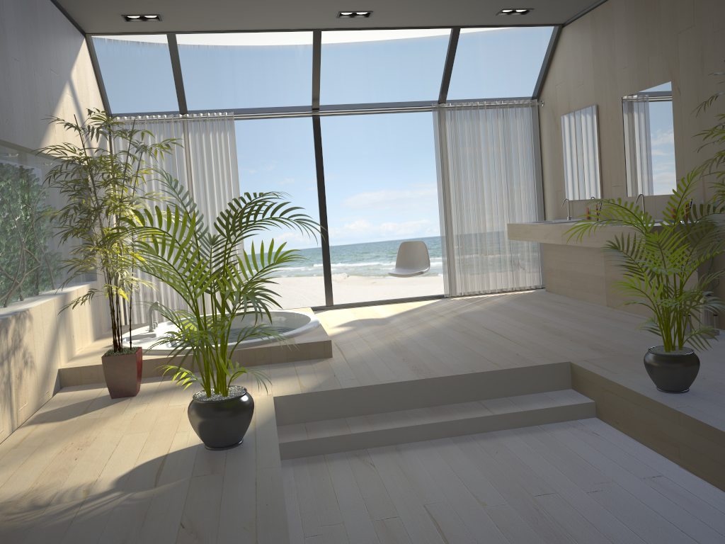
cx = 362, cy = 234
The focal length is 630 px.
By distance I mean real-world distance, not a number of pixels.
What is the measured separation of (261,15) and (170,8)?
0.76 meters

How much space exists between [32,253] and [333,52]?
545 inches

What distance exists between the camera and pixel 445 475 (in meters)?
3.00

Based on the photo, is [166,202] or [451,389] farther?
[166,202]

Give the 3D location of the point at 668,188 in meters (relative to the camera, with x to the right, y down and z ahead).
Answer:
(2.40, -0.36, 4.93)

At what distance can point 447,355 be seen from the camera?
4.27 metres

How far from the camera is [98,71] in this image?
5814mm

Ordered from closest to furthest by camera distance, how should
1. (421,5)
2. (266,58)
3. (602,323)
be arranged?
(602,323) < (421,5) < (266,58)

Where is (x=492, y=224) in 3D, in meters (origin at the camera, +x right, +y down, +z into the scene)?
(1.41, -0.10, 6.80)

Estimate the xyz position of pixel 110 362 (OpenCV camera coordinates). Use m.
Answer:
(-1.50, 0.76, 3.74)

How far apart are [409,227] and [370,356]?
1271 centimetres

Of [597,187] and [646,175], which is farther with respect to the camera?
[597,187]

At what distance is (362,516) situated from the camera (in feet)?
8.73

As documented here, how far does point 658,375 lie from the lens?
3130 mm

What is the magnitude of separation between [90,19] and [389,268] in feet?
41.2

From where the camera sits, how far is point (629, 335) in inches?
177

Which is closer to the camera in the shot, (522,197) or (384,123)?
(522,197)

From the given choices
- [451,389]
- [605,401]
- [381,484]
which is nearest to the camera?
[381,484]

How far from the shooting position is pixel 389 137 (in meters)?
16.9

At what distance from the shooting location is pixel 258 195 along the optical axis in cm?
1658

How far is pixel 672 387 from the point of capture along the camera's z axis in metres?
3.12

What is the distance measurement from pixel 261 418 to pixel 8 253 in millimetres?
1755

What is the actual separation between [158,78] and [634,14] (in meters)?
13.0
